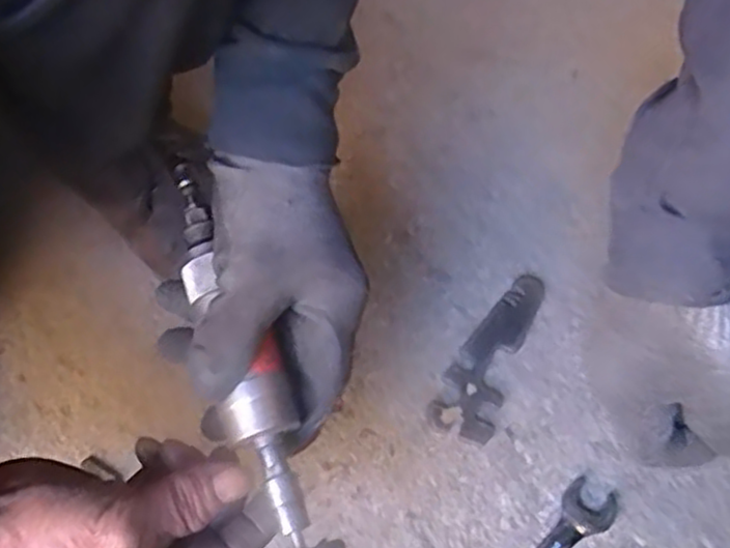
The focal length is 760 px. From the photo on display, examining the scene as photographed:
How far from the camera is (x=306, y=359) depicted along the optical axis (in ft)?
1.284

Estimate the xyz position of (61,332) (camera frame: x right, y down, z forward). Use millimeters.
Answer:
(-219, 42, 539)

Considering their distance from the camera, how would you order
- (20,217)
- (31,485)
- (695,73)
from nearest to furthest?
(31,485) < (695,73) < (20,217)

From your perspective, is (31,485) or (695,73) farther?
(695,73)

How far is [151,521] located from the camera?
1.122 feet

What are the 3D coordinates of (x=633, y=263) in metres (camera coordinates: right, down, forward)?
(0.147, -0.005, 0.428)

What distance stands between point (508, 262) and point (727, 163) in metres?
0.257

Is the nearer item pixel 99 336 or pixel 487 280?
pixel 99 336

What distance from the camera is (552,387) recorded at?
22.01 inches

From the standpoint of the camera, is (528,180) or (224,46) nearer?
(224,46)

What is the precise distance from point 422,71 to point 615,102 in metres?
0.182

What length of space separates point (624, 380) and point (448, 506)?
5.75 inches

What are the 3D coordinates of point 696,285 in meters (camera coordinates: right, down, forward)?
(0.172, 0.006, 0.405)

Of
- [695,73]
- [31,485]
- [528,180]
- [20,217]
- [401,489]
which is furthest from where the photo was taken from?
[528,180]

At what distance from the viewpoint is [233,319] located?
1.176 ft

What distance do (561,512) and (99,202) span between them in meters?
0.387

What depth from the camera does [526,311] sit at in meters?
0.589

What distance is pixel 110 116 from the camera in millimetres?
398

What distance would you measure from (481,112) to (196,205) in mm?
370

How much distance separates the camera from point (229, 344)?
36.1cm

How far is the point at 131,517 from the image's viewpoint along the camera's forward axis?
0.339m

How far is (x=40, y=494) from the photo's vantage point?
0.331 metres

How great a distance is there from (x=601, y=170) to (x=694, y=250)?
0.967ft
